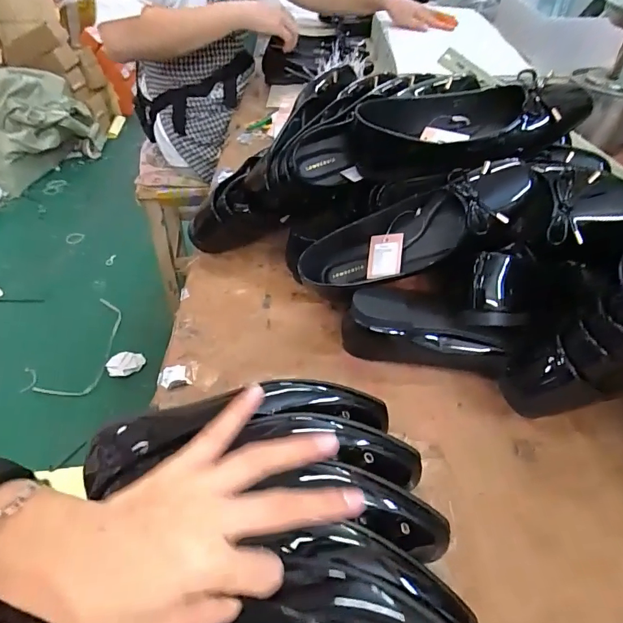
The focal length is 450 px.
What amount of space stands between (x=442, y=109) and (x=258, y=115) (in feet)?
1.788

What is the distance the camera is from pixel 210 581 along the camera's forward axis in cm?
21.5

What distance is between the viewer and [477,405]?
45.6cm

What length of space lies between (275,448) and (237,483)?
28mm

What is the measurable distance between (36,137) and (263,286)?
6.455 feet

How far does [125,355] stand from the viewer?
4.436 feet

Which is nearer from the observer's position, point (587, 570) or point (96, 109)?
point (587, 570)

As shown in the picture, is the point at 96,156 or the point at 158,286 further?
the point at 96,156

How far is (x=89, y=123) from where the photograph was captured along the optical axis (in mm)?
2191

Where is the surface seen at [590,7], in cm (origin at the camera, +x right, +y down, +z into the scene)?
(69.2, -75.5, 110.8)

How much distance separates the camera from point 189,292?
22.35 inches

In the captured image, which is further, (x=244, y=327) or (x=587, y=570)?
(x=244, y=327)

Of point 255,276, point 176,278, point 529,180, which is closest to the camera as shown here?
point 529,180

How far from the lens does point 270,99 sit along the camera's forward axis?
95.0 cm

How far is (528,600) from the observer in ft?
1.101

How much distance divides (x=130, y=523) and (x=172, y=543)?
2.7 centimetres

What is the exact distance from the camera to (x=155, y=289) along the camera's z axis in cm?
166.3

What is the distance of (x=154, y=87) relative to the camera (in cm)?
103.9

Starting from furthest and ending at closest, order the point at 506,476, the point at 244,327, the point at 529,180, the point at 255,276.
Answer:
the point at 255,276 > the point at 244,327 > the point at 529,180 > the point at 506,476

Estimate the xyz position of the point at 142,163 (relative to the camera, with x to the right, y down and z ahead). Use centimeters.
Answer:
(-43.8, -38.4, 116.1)

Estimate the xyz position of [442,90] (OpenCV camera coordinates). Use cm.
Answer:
(15.3, -25.8, 52.2)

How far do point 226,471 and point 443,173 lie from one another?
37.7 cm

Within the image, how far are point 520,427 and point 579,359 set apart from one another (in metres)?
0.098
